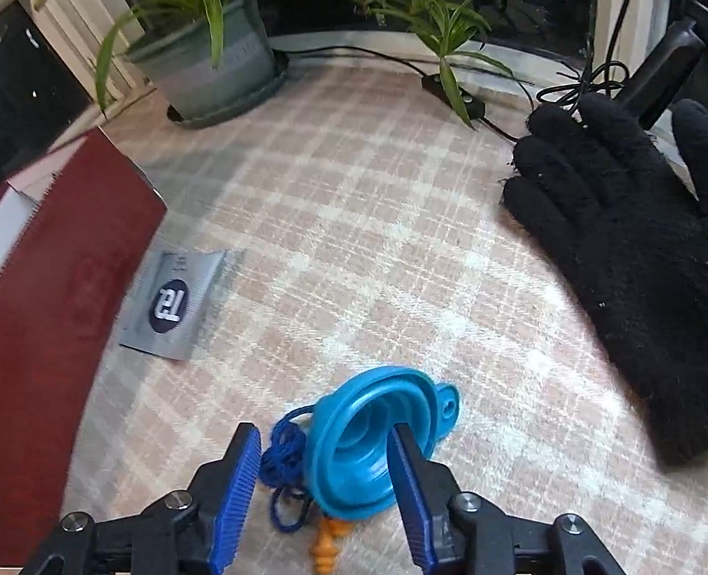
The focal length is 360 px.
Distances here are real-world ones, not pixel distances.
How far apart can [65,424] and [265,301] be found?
165 mm

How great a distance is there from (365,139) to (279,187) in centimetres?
7.6

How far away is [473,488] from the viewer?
0.134 m

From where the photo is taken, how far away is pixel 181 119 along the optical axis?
0.330m

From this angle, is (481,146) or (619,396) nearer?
(619,396)

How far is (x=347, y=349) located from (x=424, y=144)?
0.536ft

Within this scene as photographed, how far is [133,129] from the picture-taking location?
391mm

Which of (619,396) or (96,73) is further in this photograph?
(96,73)

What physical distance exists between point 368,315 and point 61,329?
194 mm

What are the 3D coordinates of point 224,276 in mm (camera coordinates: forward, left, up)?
(218, 81, 9)

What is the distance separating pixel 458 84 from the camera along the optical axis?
0.947 ft

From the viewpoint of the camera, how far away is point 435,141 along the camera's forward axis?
0.249 metres

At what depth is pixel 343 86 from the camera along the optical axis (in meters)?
0.317

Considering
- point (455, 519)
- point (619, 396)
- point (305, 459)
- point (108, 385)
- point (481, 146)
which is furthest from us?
point (481, 146)

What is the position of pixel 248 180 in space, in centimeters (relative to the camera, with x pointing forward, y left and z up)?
(26.4, 7.9, 8.5)

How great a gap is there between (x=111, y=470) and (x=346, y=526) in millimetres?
152

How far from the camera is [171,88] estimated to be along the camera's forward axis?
0.287 meters

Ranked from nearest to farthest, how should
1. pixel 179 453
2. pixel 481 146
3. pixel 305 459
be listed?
pixel 305 459 < pixel 179 453 < pixel 481 146

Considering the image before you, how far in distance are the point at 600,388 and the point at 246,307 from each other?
7.85 inches

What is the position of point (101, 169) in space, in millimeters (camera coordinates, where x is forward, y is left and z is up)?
(195, 170, 89)

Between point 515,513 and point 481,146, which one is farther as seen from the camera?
point 481,146

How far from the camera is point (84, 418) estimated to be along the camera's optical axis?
185mm

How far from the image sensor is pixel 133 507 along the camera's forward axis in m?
0.150
